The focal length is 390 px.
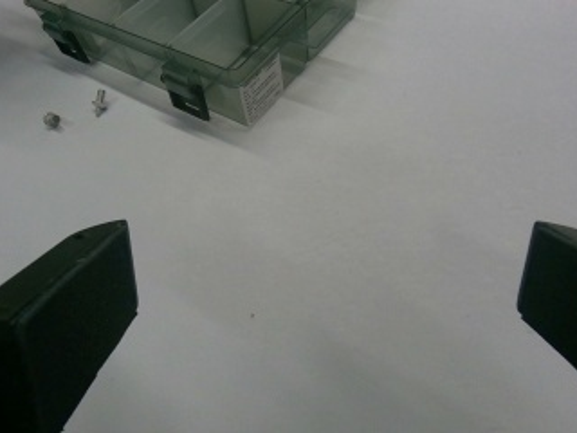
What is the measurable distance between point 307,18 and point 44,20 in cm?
17.8

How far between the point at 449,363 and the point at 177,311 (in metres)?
0.117

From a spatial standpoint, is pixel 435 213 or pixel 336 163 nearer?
pixel 435 213

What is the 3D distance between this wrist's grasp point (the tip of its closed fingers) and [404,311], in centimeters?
7.6

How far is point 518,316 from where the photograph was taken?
0.161 m

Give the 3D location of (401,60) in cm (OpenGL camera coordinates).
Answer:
(7.1, 9.9, -24.7)

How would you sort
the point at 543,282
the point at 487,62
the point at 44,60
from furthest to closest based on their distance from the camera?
the point at 44,60 > the point at 487,62 > the point at 543,282

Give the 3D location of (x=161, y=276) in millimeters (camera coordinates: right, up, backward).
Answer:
(-61, -29, -187)

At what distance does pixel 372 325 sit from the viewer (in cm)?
16.5

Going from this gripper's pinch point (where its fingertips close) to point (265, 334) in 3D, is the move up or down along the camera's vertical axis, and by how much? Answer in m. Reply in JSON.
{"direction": "down", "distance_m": 0.044}

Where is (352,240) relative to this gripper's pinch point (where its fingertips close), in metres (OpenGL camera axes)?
(0.022, -0.005, -0.074)

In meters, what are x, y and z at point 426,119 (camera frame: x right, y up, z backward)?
(0.077, 0.054, -0.220)

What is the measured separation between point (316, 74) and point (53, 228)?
0.177 metres

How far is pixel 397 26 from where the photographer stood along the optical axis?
264 millimetres

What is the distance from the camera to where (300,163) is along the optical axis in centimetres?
21.3

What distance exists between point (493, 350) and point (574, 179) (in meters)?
0.099

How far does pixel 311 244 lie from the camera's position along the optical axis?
18.8cm

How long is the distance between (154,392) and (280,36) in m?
0.180

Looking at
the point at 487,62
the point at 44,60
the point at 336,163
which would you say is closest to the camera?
the point at 336,163

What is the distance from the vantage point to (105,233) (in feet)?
0.272

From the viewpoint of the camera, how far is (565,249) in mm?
78

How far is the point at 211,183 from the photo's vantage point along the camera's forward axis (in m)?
0.213

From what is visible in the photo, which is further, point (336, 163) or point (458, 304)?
point (336, 163)

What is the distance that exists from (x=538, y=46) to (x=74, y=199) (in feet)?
0.954

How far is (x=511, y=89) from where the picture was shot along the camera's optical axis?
22.5 centimetres

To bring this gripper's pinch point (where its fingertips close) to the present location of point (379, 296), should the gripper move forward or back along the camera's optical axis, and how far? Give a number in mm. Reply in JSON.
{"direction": "forward", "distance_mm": 59}

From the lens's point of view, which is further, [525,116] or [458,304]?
[525,116]
